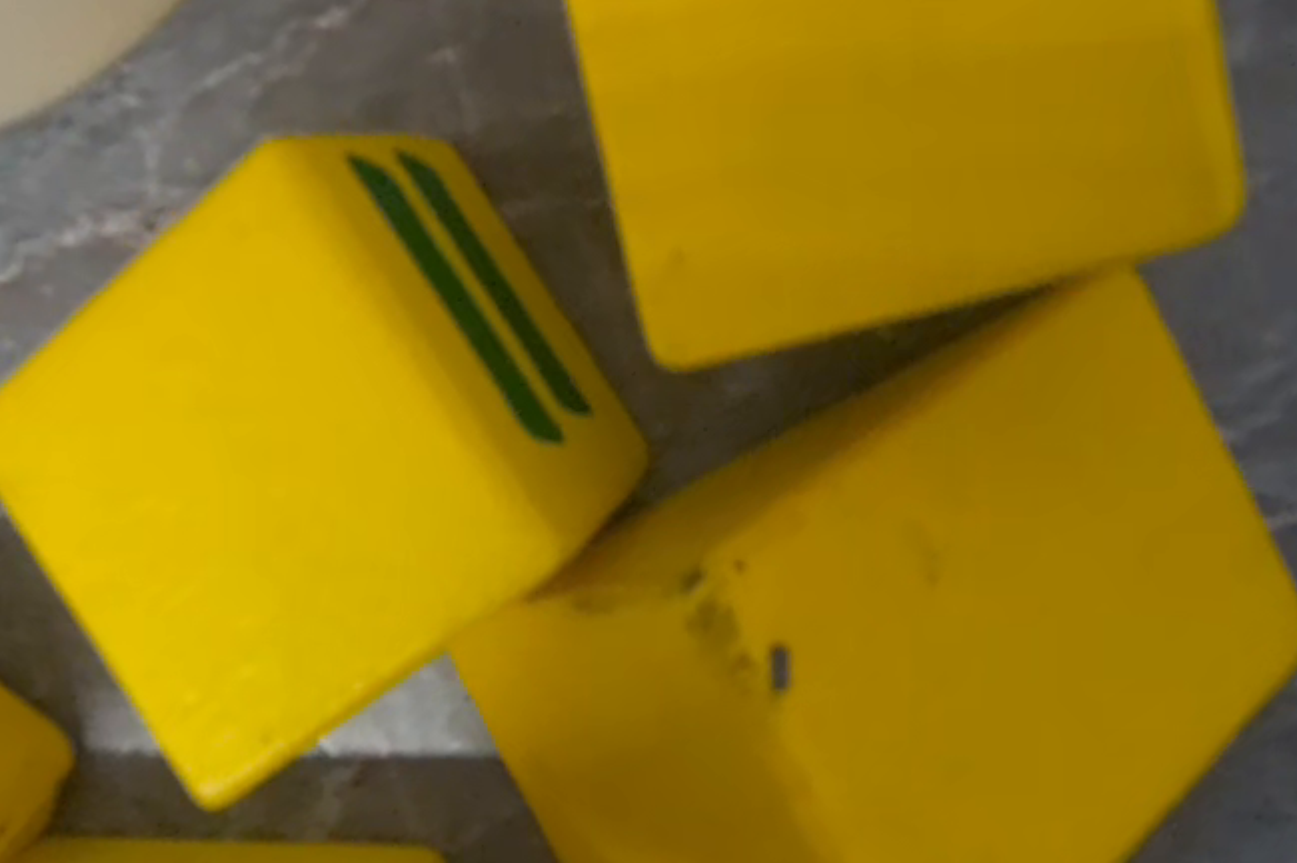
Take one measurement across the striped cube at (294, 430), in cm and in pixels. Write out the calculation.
True size ≈ 2.8 cm
Edges: (159, 238), (445, 645)
Apparent size = √((445 - 159)² + (645 - 238)²) = 497 px
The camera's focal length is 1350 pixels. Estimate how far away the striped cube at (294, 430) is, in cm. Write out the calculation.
Depth = focal length · true size / apparent size = 1350 · 2.8 / 497 = 7.6 cm
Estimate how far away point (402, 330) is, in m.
0.076
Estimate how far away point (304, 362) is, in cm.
7.8
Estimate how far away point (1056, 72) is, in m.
0.064
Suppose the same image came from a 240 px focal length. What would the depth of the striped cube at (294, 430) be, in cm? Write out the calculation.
Depth = focal length · true size / apparent size = 240 · 2.8 / 497 = 1.4 cm
